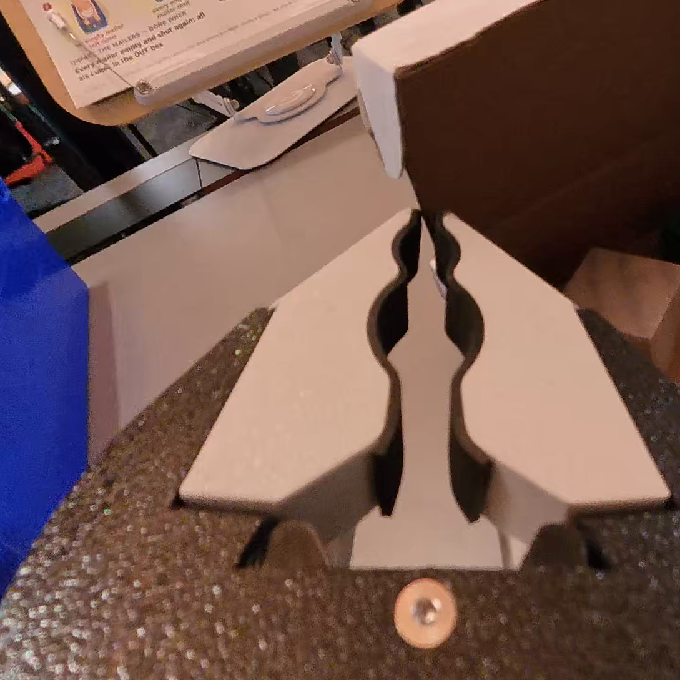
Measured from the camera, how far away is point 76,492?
0.252 ft

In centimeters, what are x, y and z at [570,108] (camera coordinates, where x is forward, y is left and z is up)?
(15.9, -8.4, 8.4)

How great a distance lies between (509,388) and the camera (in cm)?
7.9

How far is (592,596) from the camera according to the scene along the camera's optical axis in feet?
0.169

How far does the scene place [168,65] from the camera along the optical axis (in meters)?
0.423

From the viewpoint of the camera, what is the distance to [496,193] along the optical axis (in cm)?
17.6

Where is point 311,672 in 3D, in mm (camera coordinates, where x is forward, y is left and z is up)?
(52, 1, -30)

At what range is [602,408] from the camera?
0.239 feet

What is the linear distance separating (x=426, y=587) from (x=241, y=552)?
0.075 ft

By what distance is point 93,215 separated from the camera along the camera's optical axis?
0.581 m

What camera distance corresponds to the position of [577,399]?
0.075 meters

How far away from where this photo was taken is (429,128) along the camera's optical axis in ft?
0.483

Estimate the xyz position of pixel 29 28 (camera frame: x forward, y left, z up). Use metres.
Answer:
(0.431, 0.245, 0.259)
